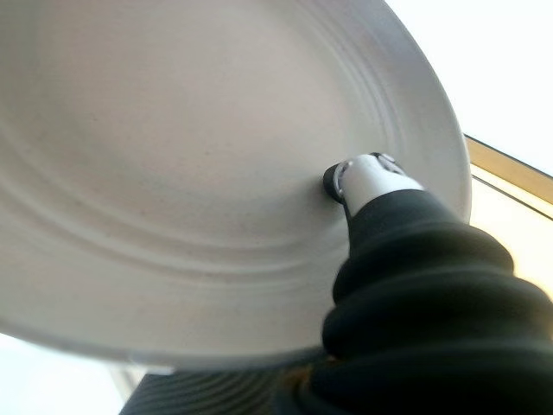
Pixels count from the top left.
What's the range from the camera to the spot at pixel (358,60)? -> It's roughly 156 mm from the lens.
